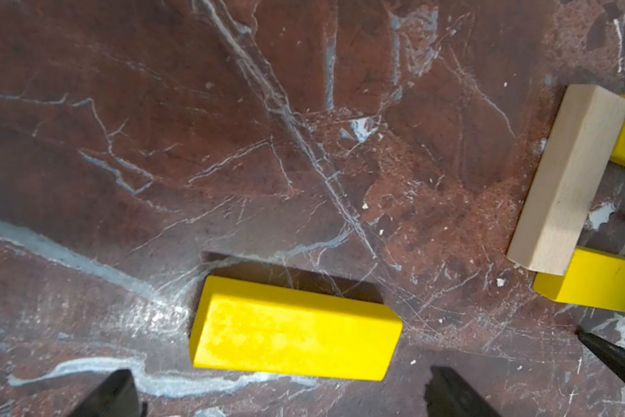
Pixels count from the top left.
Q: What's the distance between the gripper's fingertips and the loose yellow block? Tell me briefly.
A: About 5.1 cm from the loose yellow block.
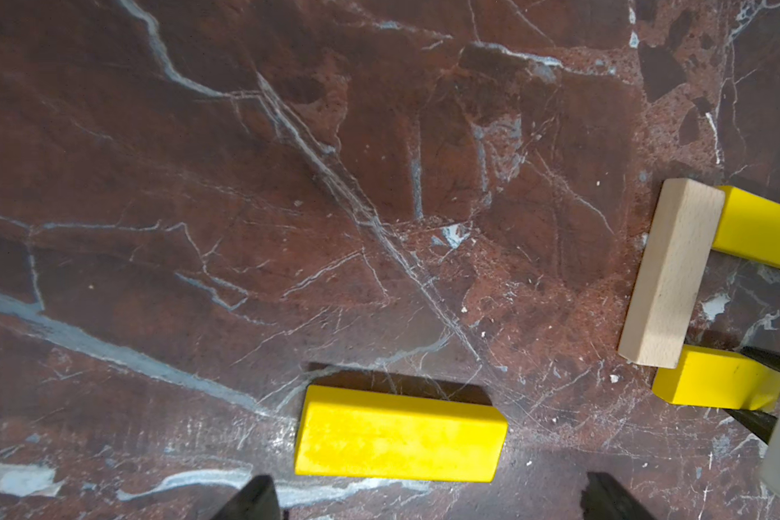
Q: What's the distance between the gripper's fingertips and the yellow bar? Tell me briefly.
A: About 22.7 cm from the yellow bar.
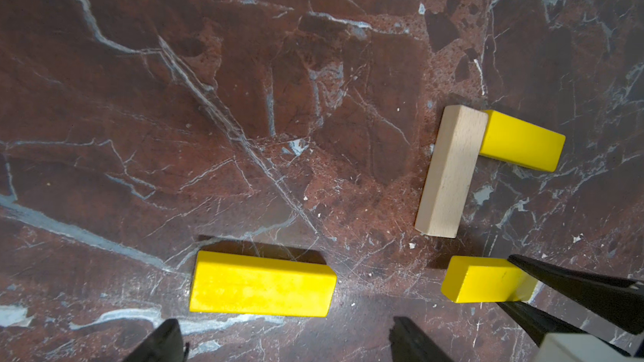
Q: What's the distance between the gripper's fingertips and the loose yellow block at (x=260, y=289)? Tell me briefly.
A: About 6.5 cm from the loose yellow block at (x=260, y=289).
